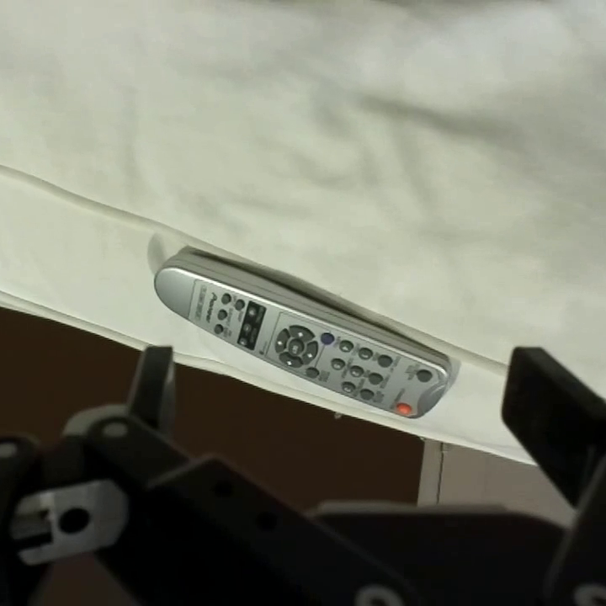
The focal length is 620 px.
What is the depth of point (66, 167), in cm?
35.3
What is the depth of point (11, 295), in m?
0.437
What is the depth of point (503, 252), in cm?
29.6
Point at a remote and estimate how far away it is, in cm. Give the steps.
Position in the image: (340, 352)
Opposite edges: (158, 271), (441, 395)
Apparent size = √((441 − 158)² + (395 − 271)²) = 309 px
Actual size ≈ 16.5 cm
Depth = focal length × actual size / apparent size = 620 × 16.5 / 309 = 33.1 cm
